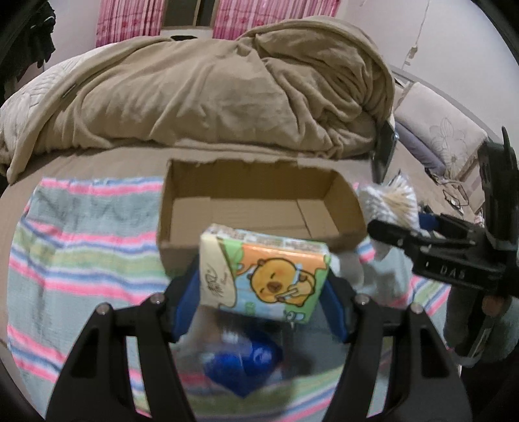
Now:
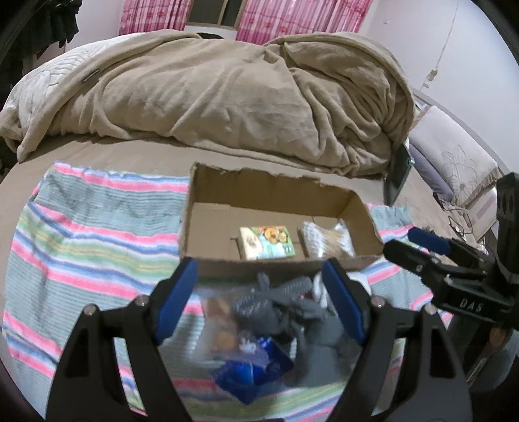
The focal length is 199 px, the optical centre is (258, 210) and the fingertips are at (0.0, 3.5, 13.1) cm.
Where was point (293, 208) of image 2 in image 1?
[275, 194]
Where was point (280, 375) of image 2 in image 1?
[273, 365]
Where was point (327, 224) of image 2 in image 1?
[312, 207]
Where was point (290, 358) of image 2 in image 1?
[281, 348]
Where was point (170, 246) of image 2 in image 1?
[154, 244]
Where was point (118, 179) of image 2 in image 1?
[102, 186]
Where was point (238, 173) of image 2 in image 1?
[213, 164]
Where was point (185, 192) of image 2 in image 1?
[162, 189]
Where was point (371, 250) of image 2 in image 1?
[359, 227]
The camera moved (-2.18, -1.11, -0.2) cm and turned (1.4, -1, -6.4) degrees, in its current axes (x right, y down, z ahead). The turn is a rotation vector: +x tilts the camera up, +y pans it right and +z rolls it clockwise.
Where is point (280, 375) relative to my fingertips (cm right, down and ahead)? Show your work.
Match in image 1: (273, 365)
Lens distortion: too large to triangulate
Depth by eye ≈ 15.2 cm
Right of the camera ≈ 2.3 cm
Down from the camera ≈ 17.1 cm
Offset = (right, down, depth) − fingertips = (2.3, 17.1, 15.2) − (0.0, 3.5, 13.1) = (2.3, 13.6, 2.1) cm
If I closed now, would that point be between the fingertips? no
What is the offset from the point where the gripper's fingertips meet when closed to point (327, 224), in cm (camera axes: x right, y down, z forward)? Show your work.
Match in image 1: (312, 207)
Lens distortion: too large to triangulate
Depth by eye ≈ 32.2 cm
Right of the camera ≈ 11.7 cm
Down from the camera ≈ 2.5 cm
Offset = (right, down, depth) − fingertips = (11.7, 2.5, 32.2) − (0.0, 3.5, 13.1) = (11.7, -1.0, 19.1) cm
If I closed now, would that point be between the fingertips? no
